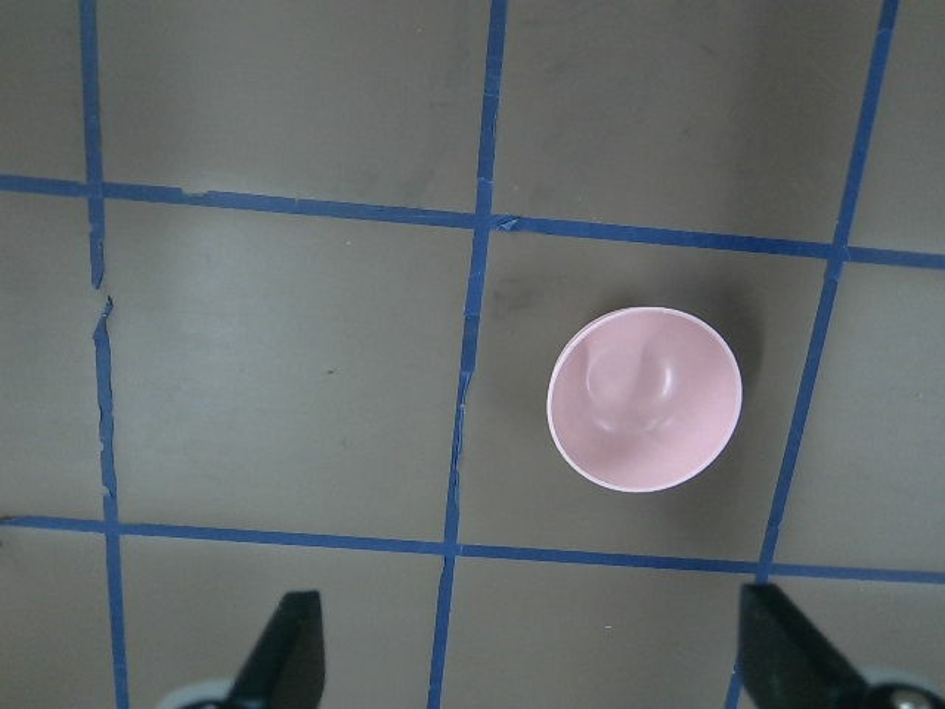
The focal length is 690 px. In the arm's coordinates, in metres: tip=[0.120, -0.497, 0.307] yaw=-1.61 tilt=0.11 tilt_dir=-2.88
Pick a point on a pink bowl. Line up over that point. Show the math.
Pink bowl: at (644, 390)
Spot straight below the gripper: (481, 348)
Error right in the picture ≈ 0.110 m
Error up in the picture ≈ -0.031 m
Picture right, in the arm's axes = (cos(yaw), sin(yaw)) = (cos(-1.61), sin(-1.61)) = (-0.039, -0.999)
Picture up, in the arm's axes = (-sin(yaw), cos(yaw)) = (0.999, -0.039)
Move = error right * picture right + error up * picture up = 0.110 * (-0.039, -0.999) + (-0.031) * (0.999, -0.039) = (-0.035, -0.109) m
Goal = tip + move = (0.120, -0.497) + (-0.035, -0.109) = (0.085, -0.606) m
Distance to move = sqrt((-0.035)^2 + (-0.109)^2) = 0.114 m
Lined up already (within 0.02 m)? 0.114 >= 0.02, so no
